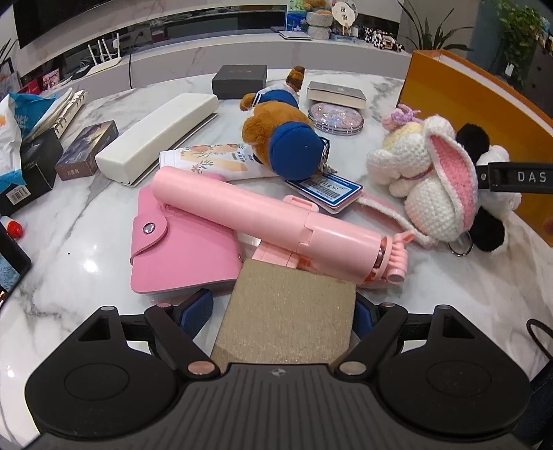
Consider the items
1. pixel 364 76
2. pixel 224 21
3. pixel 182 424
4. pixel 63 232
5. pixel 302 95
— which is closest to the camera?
pixel 182 424

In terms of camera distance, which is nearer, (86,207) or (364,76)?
(86,207)

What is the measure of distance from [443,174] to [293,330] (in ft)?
0.517

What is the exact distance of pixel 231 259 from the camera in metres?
0.157

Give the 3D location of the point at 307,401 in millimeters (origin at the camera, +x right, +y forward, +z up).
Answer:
(7, 50, -39)

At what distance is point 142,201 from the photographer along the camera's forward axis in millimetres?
184

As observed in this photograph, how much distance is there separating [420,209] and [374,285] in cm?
7.7

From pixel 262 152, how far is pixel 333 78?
333mm

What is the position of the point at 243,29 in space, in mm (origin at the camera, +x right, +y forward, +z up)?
(-191, 1118, 1144)

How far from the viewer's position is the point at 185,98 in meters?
0.278

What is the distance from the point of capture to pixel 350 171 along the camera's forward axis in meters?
0.242

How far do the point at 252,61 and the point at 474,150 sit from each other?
1.234m

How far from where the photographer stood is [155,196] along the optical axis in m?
0.170

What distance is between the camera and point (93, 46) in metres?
0.860

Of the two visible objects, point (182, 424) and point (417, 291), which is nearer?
point (182, 424)

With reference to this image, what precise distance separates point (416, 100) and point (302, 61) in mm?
1129

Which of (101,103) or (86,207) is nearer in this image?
(86,207)

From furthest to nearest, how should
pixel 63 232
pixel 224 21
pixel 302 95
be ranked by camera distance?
pixel 224 21 > pixel 302 95 > pixel 63 232

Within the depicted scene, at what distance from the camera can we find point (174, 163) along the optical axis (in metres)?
0.201

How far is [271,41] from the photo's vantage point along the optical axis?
1.004 m

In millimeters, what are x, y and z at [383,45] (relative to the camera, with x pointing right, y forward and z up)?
(613, 1108, 1075)

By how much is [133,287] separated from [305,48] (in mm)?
1350

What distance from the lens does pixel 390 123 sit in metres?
0.200
